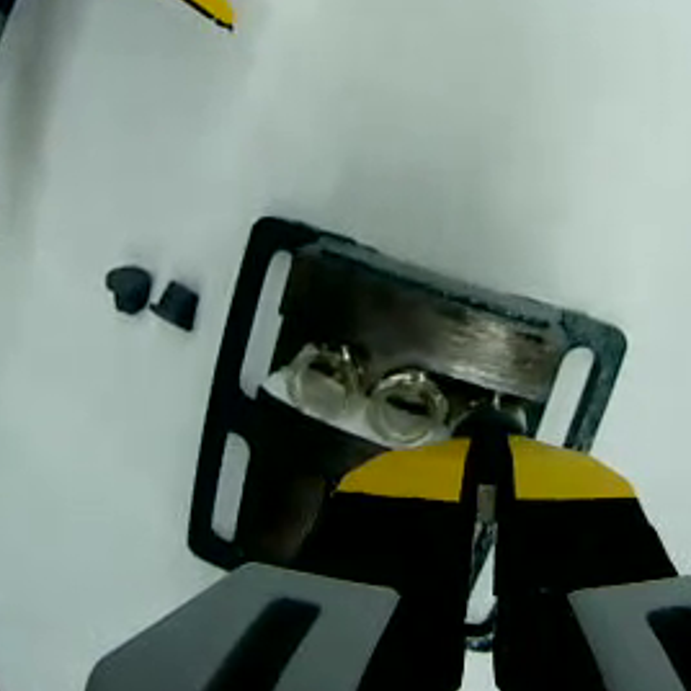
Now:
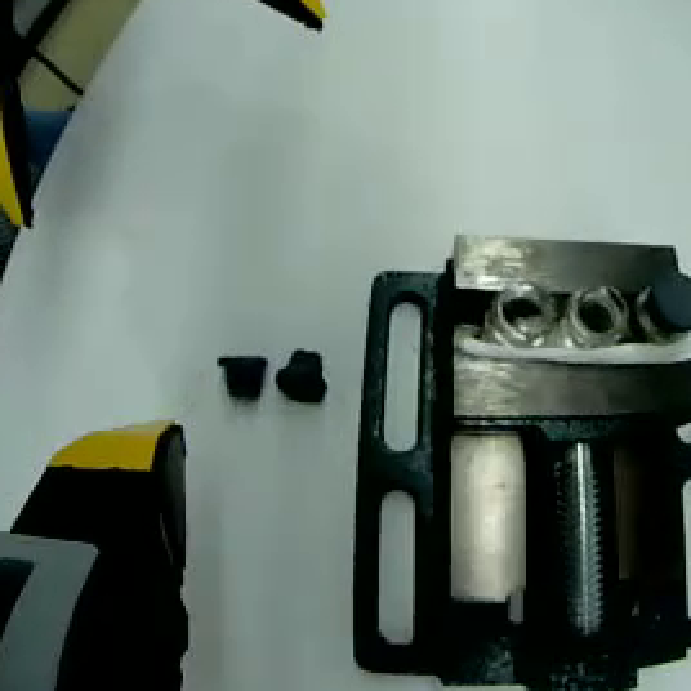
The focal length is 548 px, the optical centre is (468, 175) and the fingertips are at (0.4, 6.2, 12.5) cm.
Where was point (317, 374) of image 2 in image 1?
[190, 309]
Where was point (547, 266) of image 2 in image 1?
[388, 325]
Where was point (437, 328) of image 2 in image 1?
[292, 313]
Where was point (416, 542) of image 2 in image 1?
[246, 478]
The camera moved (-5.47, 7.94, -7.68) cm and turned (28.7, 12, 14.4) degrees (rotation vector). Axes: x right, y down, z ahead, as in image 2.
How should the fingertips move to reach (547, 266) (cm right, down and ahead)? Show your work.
Same point in image 1: (388, 325)
Lens distortion: small
Corrected for the turn = (388, 325) rotated by (-28.7, -12, -14.4) degrees = (314, 769)
Shift in y = 769 − 266 = 503 px
Pixels from centre = 769 − 175 = 594 px
Depth = (focal length × move down − pixels from centre × move ahead) / shift = (548 × 7.94 − 594 × (-7.68)) / 503 = (4351.12 − (-4561.92)) / 503 = 8913.04 / 503 = 17.7 cm
Right of the camera = (x − centre x) × depth / focal length = (547 − 468) × 17.7 / 548 = 2.6 cm
Down from the camera = (y − centre y) × depth / focal length = (266 − 175) × 17.7 / 548 = 2.9 cm
Offset = (right, down, depth) − fingertips = (2.6, 2.9, 17.7) − (0.4, 6.2, 12.5) = (2.2, -3.3, 5.2) cm
Between the fingers? no
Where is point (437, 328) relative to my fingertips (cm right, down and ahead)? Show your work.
Same point in image 1: (292, 313)
Lens distortion: small
Corrected for the turn = (292, 313) rotated by (-28.7, -12, -14.4) degrees = (163, 813)
Shift in y = 813 − 328 = 485 px
Pixels from centre = 813 − 175 = 638 px
Depth = (focal length × move down − pixels from centre × move ahead) / shift = (548 × 7.94 − 638 × (-7.68)) / 485 = (4351.12 − (-4899.84)) / 485 = 9250.96 / 485 = 19.1 cm
Right of the camera ≈ -1.1 cm
Down from the camera ≈ 5.5 cm
Offset = (right, down, depth) − fingertips = (-1.1, 5.5, 19.1) − (0.4, 6.2, 12.5) = (-1.5, -0.7, 6.6) cm
Between the fingers? no
